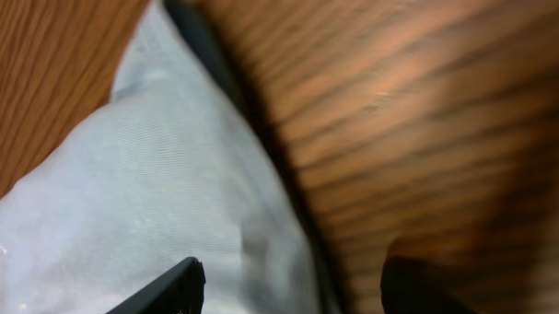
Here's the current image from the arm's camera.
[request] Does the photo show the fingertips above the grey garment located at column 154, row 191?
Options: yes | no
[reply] no
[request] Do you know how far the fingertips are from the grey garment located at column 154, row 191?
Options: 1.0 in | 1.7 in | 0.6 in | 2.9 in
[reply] 2.9 in
